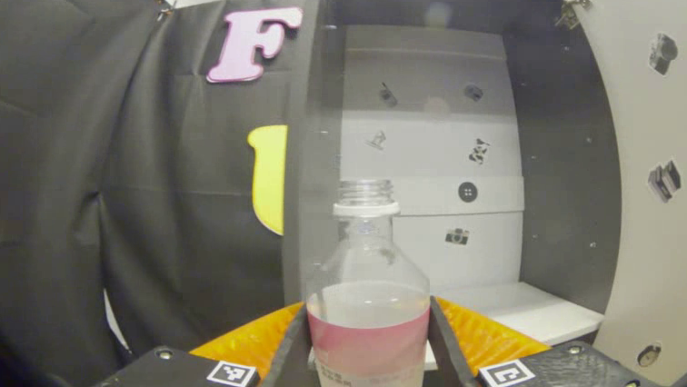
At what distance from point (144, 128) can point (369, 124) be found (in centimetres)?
72.6

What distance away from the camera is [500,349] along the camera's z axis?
83mm

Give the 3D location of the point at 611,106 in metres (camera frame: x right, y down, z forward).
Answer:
(0.332, -0.109, 0.230)

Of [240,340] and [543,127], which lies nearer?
[240,340]

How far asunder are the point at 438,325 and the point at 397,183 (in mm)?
437

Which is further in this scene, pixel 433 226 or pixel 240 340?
pixel 433 226

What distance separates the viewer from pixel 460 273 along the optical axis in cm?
51.8

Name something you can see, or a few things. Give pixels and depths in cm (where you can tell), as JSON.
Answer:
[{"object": "clear bottle", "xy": [368, 318]}, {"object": "white shelf", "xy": [516, 308], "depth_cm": 36.9}]

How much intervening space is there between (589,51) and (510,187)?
13.34 inches

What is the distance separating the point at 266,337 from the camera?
108 mm

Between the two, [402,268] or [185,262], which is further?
[185,262]

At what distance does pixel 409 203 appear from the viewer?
531 mm

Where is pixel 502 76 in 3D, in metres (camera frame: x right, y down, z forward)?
(0.358, -0.290, 0.531)

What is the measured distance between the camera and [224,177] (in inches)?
29.18

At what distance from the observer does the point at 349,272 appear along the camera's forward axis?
0.410 ft

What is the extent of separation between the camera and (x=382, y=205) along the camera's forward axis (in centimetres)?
13.4

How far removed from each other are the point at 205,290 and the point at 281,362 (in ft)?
2.56

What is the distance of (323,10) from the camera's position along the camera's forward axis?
0.929ft
